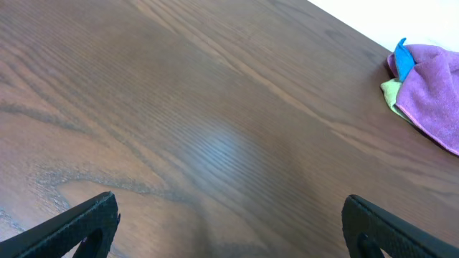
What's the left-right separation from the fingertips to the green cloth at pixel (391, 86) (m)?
0.279 m right.
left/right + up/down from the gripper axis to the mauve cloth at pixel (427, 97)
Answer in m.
0.312 m right / 0.035 m down.
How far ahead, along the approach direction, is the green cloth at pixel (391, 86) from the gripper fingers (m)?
0.320 m.
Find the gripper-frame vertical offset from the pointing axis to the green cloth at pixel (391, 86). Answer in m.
0.028 m down.
